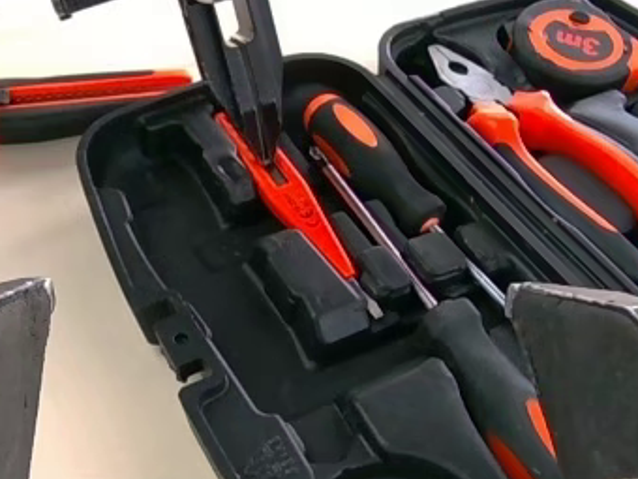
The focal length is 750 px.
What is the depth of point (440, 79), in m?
0.34
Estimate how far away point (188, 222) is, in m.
0.30
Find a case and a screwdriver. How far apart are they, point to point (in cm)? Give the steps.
Case: at (323, 408), depth: about 24.4 cm
Screwdriver: at (498, 397), depth: about 23.0 cm
Difference in the image plane: about 5.3 cm
Depth difference = 24.4 - 23.0 = 1.4 cm
Distance = sqrt(difference in the image plane^2 + depth difference^2) = sqrt(5.3^2 + 1.4^2) = 5.5 cm
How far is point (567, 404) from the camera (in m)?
0.09
